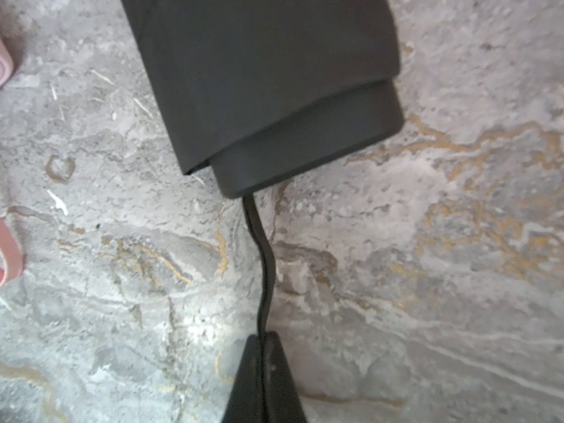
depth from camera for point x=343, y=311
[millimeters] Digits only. 98
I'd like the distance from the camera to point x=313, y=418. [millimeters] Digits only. 103
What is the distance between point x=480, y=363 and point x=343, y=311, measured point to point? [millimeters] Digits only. 47
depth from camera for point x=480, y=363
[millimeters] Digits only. 95
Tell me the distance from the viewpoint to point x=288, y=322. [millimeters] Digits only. 100
